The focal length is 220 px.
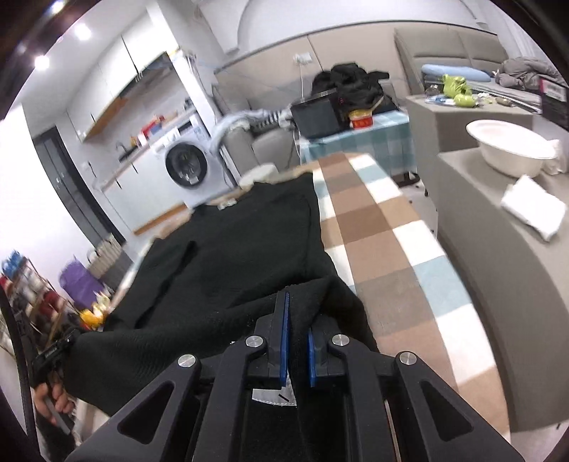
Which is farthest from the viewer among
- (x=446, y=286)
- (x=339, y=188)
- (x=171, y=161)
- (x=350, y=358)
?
(x=171, y=161)

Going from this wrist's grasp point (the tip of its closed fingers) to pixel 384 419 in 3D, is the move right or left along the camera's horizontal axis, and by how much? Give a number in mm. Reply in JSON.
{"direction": "right", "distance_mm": 24}

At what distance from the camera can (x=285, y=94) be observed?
2.148m

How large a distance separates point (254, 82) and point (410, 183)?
215.2 cm

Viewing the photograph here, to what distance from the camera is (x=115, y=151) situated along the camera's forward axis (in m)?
2.408

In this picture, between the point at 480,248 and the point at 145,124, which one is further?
the point at 145,124

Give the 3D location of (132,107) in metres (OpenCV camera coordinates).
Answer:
(-2.319, -2.009, 2.047)

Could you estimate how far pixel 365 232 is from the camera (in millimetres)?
306

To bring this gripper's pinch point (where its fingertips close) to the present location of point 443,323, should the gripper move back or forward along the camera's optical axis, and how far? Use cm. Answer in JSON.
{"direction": "forward", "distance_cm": 4.1}

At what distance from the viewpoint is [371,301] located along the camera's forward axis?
228mm

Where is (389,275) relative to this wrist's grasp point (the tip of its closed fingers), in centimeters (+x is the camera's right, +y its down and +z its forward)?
(11.2, -0.3, 11.0)

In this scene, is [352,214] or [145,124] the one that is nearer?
[352,214]

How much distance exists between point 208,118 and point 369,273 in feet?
7.171

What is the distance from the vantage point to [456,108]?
1.537ft

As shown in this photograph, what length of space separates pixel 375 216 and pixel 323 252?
0.362 ft

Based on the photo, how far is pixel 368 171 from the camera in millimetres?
432

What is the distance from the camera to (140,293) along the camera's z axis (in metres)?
0.393

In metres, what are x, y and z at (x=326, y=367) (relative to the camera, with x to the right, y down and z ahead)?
(0.013, 0.044, 0.072)

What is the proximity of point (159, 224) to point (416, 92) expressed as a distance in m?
4.066

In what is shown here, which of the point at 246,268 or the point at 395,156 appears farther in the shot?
the point at 395,156

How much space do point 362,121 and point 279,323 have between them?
1192 mm

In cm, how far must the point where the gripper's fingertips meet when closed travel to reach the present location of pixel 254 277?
18.2

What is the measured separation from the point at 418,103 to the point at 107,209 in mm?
3821

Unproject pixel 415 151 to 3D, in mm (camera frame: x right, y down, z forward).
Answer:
(603, -472, 890)

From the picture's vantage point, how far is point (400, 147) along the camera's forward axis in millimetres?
999

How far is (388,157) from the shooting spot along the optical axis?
3.440ft

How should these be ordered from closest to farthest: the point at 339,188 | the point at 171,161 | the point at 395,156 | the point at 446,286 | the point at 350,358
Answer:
the point at 350,358 → the point at 446,286 → the point at 339,188 → the point at 395,156 → the point at 171,161
